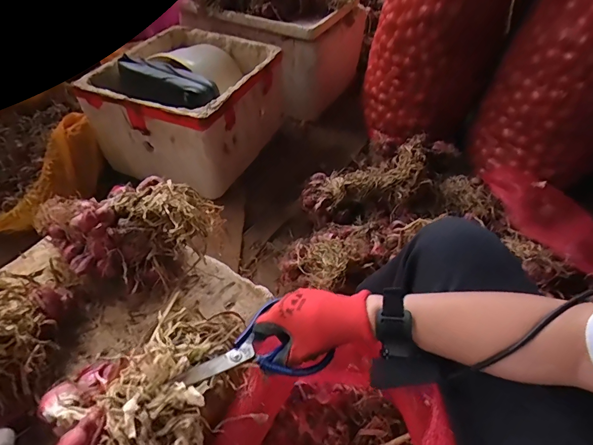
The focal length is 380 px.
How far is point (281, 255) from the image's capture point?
1086 mm

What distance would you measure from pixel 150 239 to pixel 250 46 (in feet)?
3.201

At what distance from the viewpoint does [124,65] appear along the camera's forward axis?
104.6cm

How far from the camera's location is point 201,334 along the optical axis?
0.497m

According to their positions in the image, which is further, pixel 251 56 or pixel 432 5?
pixel 251 56

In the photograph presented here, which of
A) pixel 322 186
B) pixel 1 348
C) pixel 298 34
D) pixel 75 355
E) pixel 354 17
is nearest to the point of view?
pixel 1 348

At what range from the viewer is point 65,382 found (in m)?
0.426

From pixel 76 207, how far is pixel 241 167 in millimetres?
760

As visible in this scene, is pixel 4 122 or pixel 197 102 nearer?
pixel 197 102

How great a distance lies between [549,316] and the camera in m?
0.340

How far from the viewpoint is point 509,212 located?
1160 millimetres

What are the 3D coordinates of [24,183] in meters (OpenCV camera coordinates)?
(-0.767, -0.111, 1.059)

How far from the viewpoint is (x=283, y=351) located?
44.4 centimetres

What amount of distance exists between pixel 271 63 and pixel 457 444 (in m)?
1.118

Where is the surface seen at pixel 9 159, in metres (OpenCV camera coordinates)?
(-0.874, -0.192, 1.143)

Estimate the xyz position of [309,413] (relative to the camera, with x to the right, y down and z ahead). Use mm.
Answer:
(19, 284, 556)

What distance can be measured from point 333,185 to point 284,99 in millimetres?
526

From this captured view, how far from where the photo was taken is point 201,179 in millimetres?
1082

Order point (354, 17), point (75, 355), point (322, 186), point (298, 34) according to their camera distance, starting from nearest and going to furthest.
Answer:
point (75, 355)
point (322, 186)
point (298, 34)
point (354, 17)

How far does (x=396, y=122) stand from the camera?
1.468 meters

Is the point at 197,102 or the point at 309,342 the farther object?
the point at 197,102

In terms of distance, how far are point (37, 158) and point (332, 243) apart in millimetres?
900

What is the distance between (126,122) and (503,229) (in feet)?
3.794
